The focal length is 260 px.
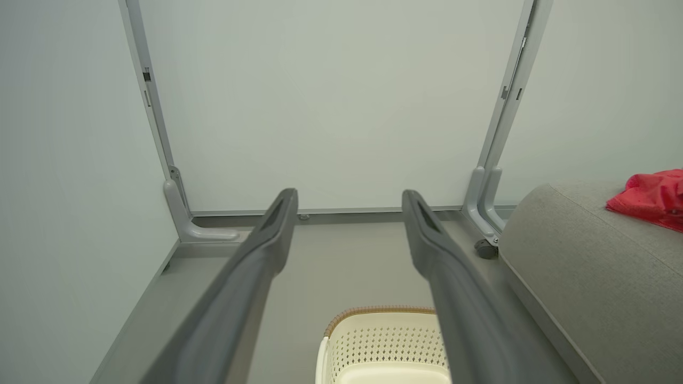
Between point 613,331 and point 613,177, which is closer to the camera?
point 613,331

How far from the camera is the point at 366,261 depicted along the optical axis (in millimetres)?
785

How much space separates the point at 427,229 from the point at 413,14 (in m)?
0.728

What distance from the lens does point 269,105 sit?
2.298 feet

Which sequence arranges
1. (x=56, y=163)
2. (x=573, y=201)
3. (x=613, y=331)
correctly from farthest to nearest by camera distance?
(x=573, y=201) > (x=613, y=331) > (x=56, y=163)

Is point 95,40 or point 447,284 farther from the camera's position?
point 95,40

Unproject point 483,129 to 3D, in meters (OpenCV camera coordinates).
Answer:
(0.445, -0.171, 0.815)

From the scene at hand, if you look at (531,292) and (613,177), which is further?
(613,177)

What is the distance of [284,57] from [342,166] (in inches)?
13.47

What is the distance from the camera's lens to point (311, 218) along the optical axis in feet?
3.130

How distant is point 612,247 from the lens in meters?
0.424

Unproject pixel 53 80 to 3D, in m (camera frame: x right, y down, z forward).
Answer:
(-0.399, -0.144, 0.337)

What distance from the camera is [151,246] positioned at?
1.906 ft

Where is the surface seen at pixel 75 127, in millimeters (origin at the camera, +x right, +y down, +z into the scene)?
(-403, -85, 377)

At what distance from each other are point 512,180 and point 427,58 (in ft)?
1.799

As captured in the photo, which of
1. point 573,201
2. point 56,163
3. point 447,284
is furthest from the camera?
point 573,201

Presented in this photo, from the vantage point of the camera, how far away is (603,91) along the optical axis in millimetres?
797

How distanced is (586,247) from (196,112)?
91.2 centimetres

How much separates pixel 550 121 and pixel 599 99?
0.573 ft

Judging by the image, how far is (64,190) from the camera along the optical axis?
0.361 meters

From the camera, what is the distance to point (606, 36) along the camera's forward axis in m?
0.715

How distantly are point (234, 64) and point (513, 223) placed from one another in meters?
0.797

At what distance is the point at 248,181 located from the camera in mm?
795
